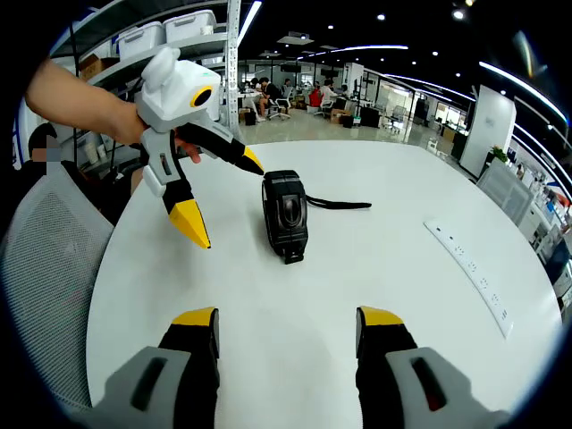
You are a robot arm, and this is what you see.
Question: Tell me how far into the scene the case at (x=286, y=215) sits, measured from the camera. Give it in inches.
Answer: 8 in

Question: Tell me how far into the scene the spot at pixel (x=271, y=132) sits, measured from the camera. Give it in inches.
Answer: 125 in

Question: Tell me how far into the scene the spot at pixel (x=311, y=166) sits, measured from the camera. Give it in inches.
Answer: 17 in

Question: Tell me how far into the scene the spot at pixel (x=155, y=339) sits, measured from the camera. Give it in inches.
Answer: 5 in

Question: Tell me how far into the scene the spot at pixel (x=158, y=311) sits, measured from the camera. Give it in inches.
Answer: 6 in

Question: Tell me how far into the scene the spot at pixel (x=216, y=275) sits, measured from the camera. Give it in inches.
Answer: 8 in

